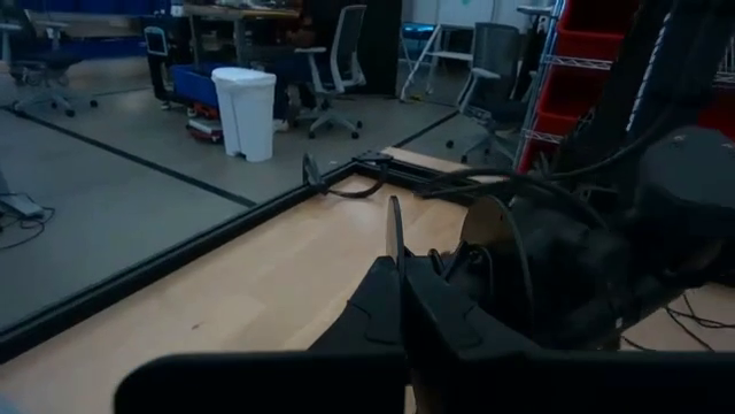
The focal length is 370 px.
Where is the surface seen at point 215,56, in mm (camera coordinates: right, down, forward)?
(-1481, -1465, 3537)

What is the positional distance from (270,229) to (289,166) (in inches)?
95.32

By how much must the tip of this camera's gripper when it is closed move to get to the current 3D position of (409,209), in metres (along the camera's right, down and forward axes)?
(0.053, -0.019, 0.491)

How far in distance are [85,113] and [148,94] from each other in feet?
3.009

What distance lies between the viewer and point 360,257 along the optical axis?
476 mm

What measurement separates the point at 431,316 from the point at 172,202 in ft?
8.191

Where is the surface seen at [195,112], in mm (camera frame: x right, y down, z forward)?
(-1662, -933, 3528)

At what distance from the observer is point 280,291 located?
409 mm

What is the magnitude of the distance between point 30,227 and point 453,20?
177.56 inches

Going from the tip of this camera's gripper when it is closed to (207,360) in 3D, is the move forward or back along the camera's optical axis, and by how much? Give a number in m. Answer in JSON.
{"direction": "back", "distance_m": 0.074}

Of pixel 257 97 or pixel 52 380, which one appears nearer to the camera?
pixel 52 380

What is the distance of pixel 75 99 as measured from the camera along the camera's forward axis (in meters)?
4.031

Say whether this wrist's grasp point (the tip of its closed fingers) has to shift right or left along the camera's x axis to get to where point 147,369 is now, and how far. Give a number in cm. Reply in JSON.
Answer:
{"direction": "left", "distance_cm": 3.1}

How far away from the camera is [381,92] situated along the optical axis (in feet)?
15.785

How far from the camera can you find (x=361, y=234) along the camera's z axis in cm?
52.8

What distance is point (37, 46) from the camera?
12.136ft

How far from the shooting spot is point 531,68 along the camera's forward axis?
300.4 cm

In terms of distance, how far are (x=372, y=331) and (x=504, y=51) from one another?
335.9cm

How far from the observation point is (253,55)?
3.334m

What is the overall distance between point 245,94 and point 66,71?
2.878 m

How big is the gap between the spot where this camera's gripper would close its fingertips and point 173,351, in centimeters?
30.8

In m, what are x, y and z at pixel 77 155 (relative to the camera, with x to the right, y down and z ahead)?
(-2.238, -0.414, 2.813)

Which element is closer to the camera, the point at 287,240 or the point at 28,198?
the point at 287,240

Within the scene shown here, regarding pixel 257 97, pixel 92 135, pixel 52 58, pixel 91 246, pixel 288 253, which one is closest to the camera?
pixel 288 253

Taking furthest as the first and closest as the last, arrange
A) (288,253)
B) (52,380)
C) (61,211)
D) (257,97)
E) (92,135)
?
(92,135), (257,97), (61,211), (288,253), (52,380)

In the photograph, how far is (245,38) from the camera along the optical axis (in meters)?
3.311

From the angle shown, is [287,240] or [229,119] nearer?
[287,240]
